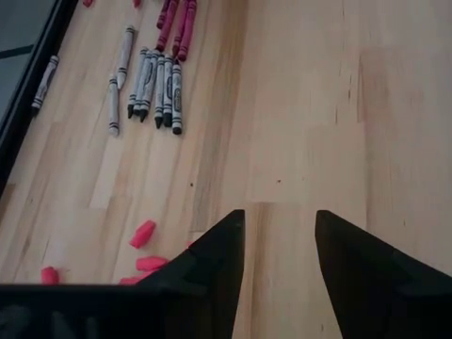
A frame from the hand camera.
Operator: Someone behind the camera is looking at the magenta crayon at (187, 33). Which way should they turn their head to see the grey paper-wrapped crayon at (54, 61), left or right?
Robot: left
Operator: From the camera's view, does putting your hand on the left side of the grey paper-wrapped crayon at (54, 61) and pushing move the grey paper-wrapped crayon at (54, 61) toward the magenta crayon at (187, 33)?
Robot: yes
